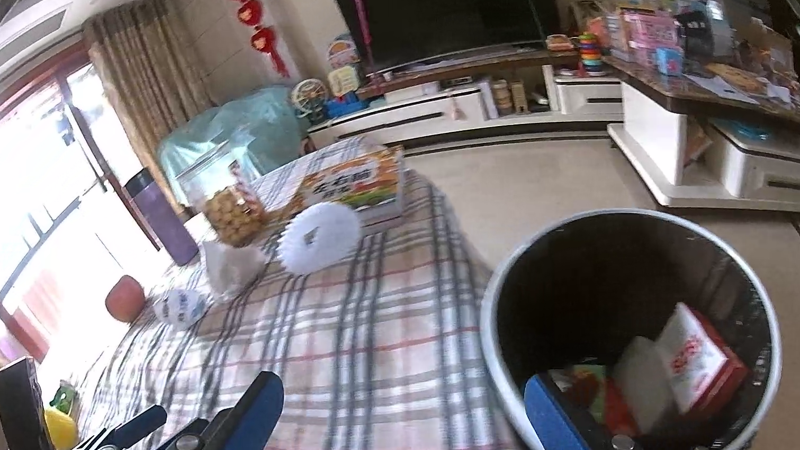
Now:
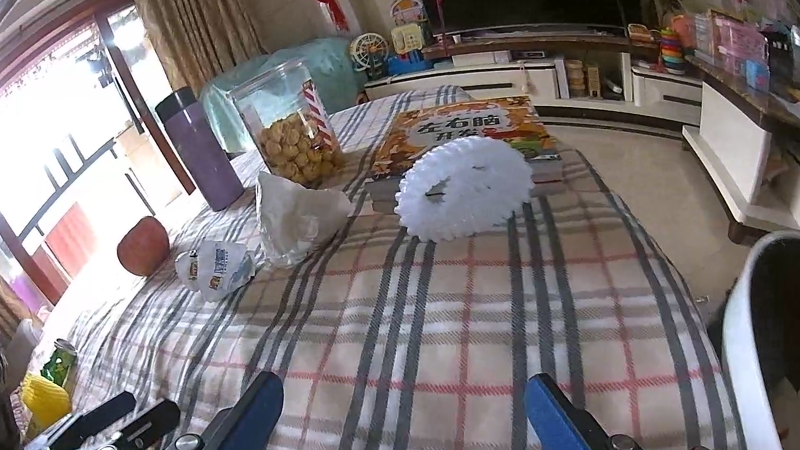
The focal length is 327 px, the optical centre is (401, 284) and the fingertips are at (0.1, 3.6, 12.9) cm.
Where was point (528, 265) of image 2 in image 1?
[358, 281]
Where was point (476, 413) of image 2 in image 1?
[316, 369]
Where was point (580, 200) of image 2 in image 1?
[406, 229]
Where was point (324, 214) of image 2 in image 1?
[246, 265]
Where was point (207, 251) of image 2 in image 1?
[174, 296]
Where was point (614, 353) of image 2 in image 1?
[396, 326]
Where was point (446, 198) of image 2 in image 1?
[315, 244]
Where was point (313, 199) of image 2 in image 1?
[238, 256]
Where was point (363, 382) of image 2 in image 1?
[263, 361]
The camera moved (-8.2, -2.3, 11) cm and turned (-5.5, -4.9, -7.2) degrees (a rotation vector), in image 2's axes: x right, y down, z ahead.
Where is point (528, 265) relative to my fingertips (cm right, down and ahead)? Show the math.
In image 1: (358, 281)
Lens distortion: small
Without the rotation = (358, 281) rotated by (5.5, 4.9, 7.2) degrees = (389, 246)
Disparity in x = 389 − 528 = -139 px
Pixels from centre = 389 − 401 = -12 px
Depth = (focal length × move right − pixels from centre × move ahead) ÷ disparity = (327 × (-8.2) − (-12) × 11) ÷ (-139) = (-2681.4 − (-132)) ÷ (-139) = -2549.4 ÷ (-139) = 18.3 cm
Right of the camera ≈ 7.5 cm
Down from the camera ≈ -1.1 cm
Offset = (right, down, depth) − fingertips = (7.5, -1.1, 18.3) − (0.1, 3.6, 12.9) = (7.4, -4.7, 5.4) cm
Is that point where the fingertips would close? no
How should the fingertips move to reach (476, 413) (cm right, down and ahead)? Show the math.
In image 1: (316, 369)
Lens distortion: too large to triangulate
Depth ≈ 13.2 cm
Right of the camera ≈ 3.3 cm
Down from the camera ≈ 5.6 cm
Offset = (right, down, depth) − fingertips = (3.3, 5.6, 13.2) − (0.1, 3.6, 12.9) = (3.2, 2.0, 0.3) cm
Is that point where the fingertips would close? no
